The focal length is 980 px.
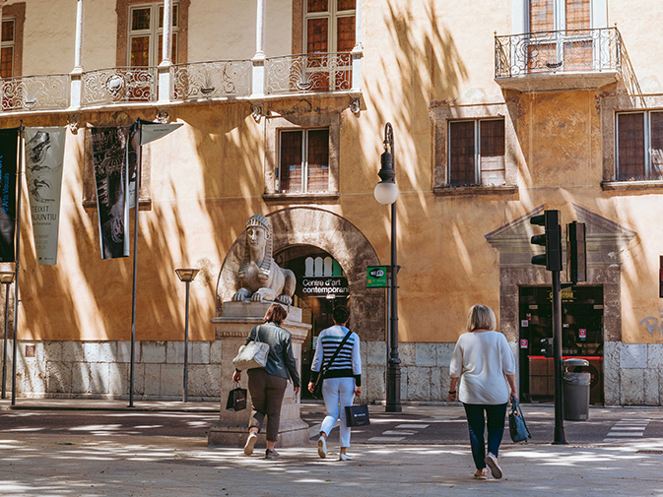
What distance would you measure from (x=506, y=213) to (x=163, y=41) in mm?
9945

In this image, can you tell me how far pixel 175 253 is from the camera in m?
24.1

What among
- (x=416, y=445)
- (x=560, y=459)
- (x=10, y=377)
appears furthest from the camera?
(x=10, y=377)

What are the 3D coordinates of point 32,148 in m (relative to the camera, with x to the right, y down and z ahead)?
(-7.42, -2.49, 24.04)

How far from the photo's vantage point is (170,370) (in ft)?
78.3

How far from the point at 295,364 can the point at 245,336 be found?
0.81 m

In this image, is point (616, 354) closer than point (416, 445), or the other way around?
point (416, 445)

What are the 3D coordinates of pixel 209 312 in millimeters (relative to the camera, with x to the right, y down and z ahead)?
(-2972, 1558, 23777)

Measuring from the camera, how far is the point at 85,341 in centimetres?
2445

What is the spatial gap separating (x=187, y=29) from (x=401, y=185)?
283 inches

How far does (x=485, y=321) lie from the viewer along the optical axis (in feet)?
29.4

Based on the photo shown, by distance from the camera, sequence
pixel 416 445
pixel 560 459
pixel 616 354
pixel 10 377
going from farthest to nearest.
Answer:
pixel 10 377, pixel 616 354, pixel 416 445, pixel 560 459

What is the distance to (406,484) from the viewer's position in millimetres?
8257

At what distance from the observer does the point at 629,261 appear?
21471 millimetres

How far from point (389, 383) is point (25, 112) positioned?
12470 mm

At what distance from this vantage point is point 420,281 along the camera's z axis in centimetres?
2258

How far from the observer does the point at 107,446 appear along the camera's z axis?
39.7ft

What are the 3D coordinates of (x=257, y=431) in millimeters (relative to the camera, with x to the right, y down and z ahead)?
(-800, 1983, 10594)

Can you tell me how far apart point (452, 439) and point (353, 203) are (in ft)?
32.9

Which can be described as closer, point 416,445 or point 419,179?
point 416,445

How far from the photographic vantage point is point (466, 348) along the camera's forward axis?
8.95m

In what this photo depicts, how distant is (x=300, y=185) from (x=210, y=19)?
5205 millimetres

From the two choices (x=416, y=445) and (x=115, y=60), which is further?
(x=115, y=60)
